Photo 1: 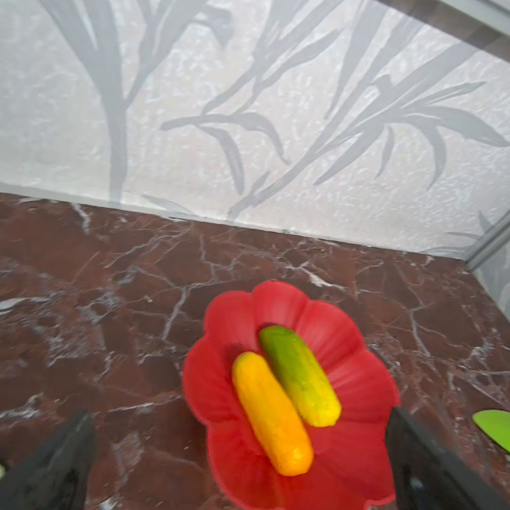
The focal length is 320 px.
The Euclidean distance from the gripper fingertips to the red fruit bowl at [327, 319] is 365 mm.
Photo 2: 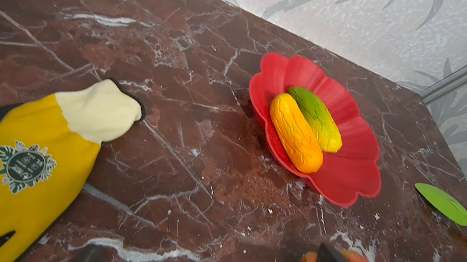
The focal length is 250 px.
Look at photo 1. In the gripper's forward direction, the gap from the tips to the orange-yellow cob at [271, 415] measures 157 mm.
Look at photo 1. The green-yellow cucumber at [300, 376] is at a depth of 360 mm.
